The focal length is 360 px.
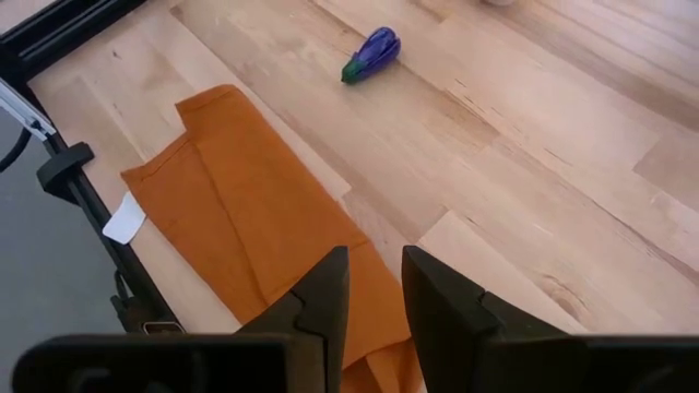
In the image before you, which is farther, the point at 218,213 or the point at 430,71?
the point at 430,71

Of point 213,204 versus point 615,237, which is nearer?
point 615,237

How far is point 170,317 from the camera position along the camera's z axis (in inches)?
12.40

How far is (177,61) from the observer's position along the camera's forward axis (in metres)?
0.437

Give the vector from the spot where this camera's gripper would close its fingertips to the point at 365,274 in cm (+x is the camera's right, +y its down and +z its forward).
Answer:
(0.4, 4.4, 18.4)

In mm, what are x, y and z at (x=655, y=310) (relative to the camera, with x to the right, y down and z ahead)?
(235, 85, 266)

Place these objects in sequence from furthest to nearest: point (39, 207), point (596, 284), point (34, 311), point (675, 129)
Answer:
point (39, 207)
point (34, 311)
point (675, 129)
point (596, 284)

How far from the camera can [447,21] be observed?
403mm

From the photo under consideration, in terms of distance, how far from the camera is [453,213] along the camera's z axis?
1.038 feet

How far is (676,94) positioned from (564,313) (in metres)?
0.244

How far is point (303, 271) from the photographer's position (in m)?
0.305

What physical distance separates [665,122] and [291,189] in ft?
1.158

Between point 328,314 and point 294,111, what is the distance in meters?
0.344

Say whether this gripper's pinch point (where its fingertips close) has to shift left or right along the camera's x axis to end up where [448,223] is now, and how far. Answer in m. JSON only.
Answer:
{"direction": "right", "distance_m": 0.079}

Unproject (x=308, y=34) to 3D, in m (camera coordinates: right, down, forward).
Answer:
(-0.047, -0.199, 0.424)

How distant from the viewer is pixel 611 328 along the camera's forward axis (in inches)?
10.45

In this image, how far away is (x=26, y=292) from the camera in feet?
1.166

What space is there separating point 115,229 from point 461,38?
16.59 inches

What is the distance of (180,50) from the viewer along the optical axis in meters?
0.443

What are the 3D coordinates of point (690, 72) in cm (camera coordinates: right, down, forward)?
(33.1, -12.2, 33.8)

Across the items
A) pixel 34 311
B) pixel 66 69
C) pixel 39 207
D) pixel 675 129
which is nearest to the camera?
pixel 675 129

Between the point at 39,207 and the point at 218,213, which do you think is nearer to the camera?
the point at 218,213

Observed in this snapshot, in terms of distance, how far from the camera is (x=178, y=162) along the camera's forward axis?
0.374 meters

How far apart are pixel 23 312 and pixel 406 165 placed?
405 millimetres

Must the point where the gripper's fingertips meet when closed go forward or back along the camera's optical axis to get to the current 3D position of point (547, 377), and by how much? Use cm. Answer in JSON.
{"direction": "back", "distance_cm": 6.6}

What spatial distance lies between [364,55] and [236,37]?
180 mm

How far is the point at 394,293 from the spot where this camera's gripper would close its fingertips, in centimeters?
18.9
